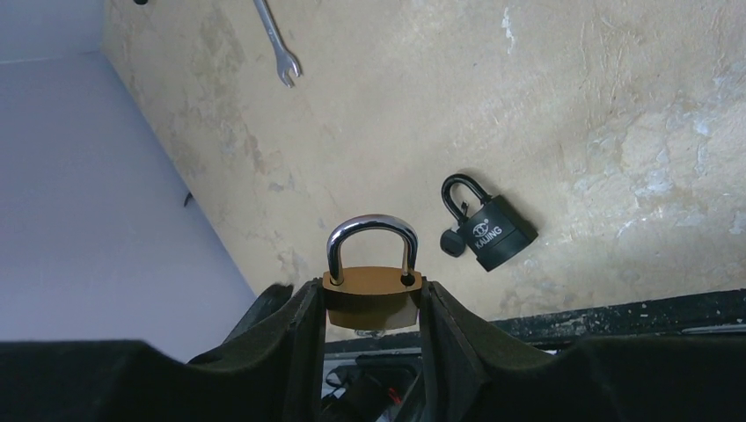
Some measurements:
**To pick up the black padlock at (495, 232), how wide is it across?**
0.053 m.

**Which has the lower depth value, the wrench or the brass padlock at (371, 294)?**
The brass padlock.

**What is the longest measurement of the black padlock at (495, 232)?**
0.085 m.

